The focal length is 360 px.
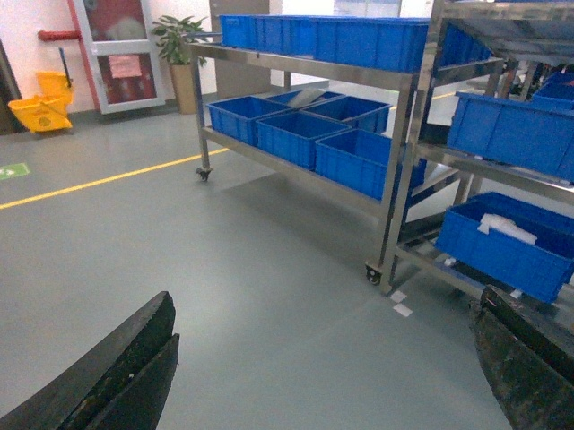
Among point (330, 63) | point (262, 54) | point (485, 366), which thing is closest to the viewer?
point (485, 366)

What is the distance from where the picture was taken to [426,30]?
1.172 m

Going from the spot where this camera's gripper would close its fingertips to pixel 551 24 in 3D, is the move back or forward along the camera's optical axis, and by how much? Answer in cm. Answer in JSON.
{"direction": "forward", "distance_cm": 80.7}

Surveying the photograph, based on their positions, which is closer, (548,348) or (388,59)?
(548,348)

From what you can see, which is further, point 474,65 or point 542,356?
point 474,65

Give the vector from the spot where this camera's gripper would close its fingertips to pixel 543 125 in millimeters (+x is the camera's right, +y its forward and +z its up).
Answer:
(671, 888, 293)

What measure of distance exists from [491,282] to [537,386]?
1.463 meters

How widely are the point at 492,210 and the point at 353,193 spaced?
0.569 metres

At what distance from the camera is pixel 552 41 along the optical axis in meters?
1.064

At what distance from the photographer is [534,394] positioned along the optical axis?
8.1cm

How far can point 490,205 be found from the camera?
1.481 meters

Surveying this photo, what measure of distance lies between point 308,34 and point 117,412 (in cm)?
170.8

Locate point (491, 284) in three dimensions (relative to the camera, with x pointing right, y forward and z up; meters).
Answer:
(0.735, 1.350, -0.227)

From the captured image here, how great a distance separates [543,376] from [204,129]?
8.010 feet

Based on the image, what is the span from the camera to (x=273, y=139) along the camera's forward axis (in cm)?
188.6

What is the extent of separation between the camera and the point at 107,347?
78mm

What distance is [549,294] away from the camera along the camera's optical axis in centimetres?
116.5

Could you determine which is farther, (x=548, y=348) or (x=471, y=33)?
(x=471, y=33)

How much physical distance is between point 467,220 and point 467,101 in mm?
420

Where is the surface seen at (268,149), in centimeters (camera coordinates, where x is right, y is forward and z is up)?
(-14.4, 195.5, 40.4)

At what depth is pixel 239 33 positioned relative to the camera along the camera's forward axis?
2.026 m

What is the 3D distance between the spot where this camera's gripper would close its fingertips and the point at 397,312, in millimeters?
1490

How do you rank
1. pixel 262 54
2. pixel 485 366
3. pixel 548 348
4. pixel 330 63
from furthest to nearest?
1. pixel 262 54
2. pixel 330 63
3. pixel 485 366
4. pixel 548 348

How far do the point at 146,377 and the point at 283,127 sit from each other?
2114 millimetres

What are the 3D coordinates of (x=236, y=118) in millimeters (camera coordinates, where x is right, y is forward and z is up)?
(-337, 2074, 604)

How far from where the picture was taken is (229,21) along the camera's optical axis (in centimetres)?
205.2

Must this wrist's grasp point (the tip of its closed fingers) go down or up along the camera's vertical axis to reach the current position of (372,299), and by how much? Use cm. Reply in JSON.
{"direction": "down", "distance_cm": 30.2}
